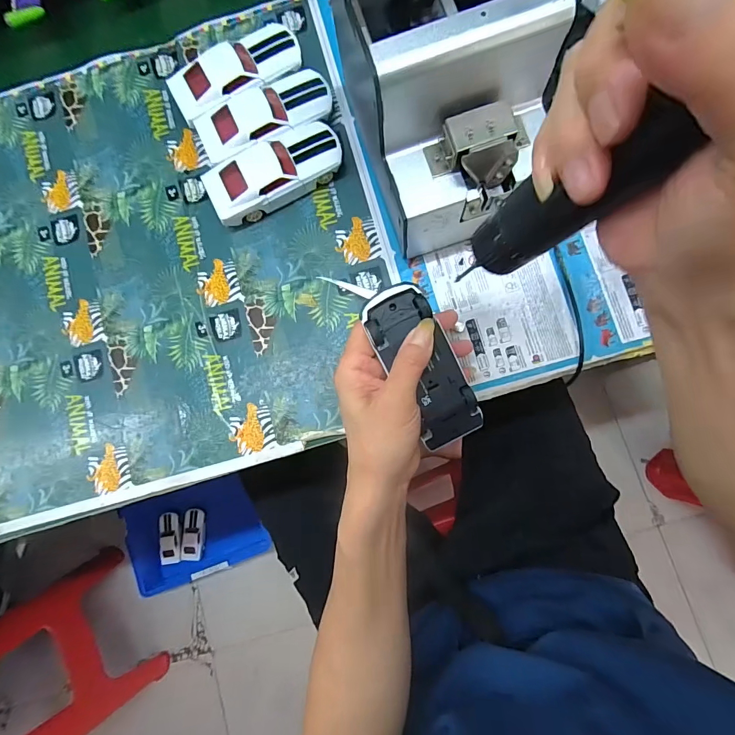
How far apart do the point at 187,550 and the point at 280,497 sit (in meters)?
0.70

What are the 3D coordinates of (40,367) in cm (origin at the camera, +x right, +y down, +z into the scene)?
(-32.3, 0.0, 38.3)

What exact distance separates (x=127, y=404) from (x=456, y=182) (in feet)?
1.16

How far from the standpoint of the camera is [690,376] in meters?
0.20

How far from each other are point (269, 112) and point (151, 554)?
3.734ft

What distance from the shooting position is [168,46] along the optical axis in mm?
409

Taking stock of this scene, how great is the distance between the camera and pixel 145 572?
104.5cm

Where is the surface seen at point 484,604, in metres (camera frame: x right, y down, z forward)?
(0.124, 0.252, 0.412)

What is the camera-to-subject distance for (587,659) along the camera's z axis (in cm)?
30.6

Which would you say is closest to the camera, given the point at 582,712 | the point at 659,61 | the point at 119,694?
the point at 659,61

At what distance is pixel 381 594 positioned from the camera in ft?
0.98

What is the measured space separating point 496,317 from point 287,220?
22.0 cm

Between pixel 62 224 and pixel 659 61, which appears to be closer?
pixel 659 61

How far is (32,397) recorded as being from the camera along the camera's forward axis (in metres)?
0.38

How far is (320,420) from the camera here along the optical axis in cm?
35.2

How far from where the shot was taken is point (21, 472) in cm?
37.6

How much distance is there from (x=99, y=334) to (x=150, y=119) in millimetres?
226

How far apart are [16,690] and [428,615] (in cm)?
151.6

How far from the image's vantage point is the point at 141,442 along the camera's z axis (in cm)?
36.4

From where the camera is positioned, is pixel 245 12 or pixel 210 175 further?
pixel 245 12

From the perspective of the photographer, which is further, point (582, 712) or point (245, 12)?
point (245, 12)

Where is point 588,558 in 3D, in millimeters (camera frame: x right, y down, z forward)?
(247, 212, 432)

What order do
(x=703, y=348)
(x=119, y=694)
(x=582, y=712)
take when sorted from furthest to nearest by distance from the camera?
(x=119, y=694) > (x=582, y=712) > (x=703, y=348)
